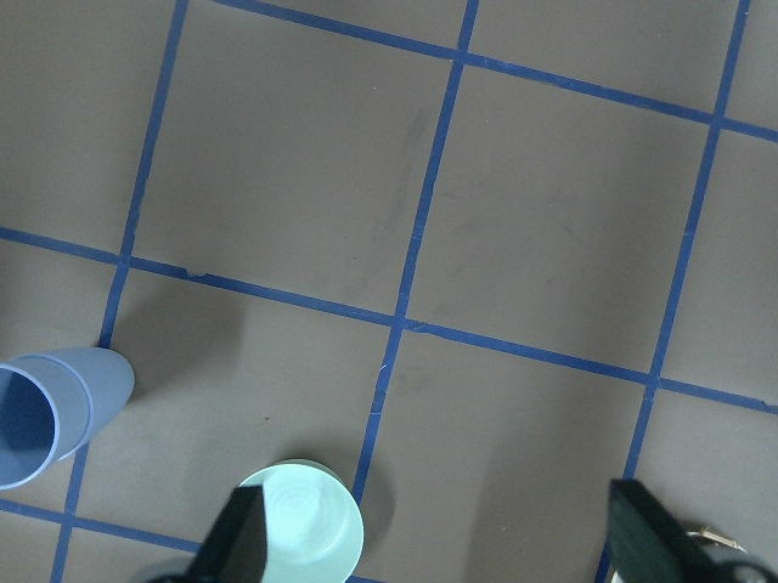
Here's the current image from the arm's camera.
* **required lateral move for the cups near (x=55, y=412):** left
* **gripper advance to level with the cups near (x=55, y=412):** 0.191 meters
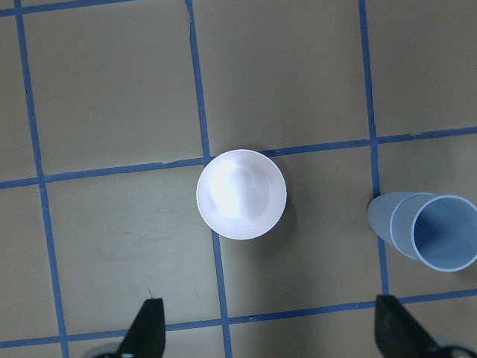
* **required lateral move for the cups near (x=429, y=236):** right
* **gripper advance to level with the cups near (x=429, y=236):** 0.276 meters
